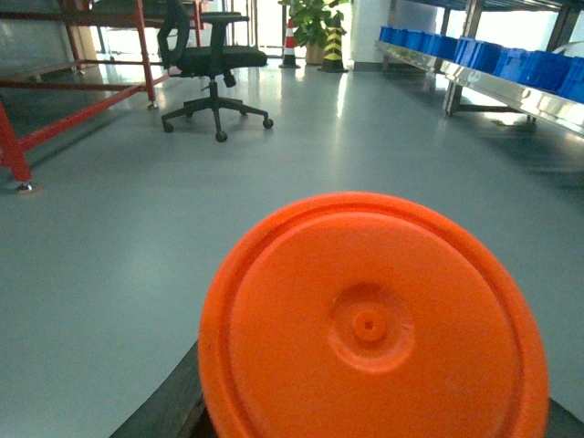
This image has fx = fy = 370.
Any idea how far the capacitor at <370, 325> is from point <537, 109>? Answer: 186.4 cm.
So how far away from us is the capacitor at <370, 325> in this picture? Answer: 6.7 cm.
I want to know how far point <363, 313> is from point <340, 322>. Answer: 0.4 cm.
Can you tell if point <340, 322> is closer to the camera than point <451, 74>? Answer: Yes.
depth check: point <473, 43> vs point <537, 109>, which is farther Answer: Point <473, 43>.
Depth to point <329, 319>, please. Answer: 6.7 cm.
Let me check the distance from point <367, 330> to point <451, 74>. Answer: 262.2 cm.
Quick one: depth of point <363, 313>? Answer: 6.7 cm.
